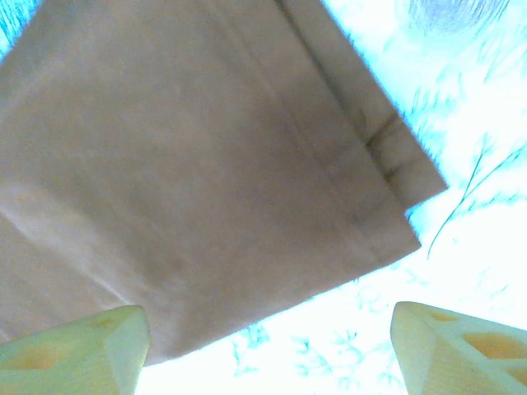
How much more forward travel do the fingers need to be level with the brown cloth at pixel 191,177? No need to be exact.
9 centimeters forward.
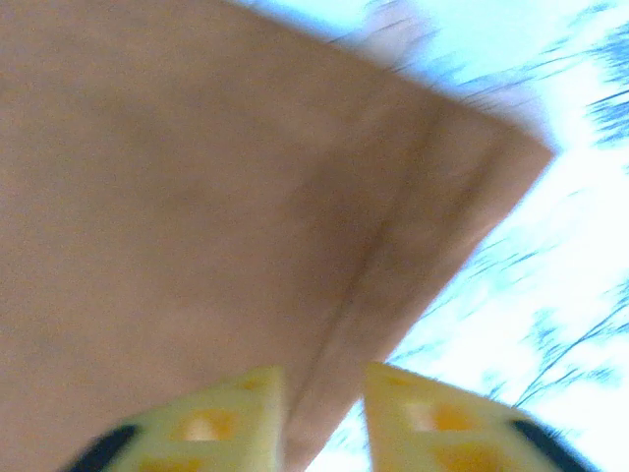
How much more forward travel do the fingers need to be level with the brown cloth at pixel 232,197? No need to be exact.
5 centimeters forward.
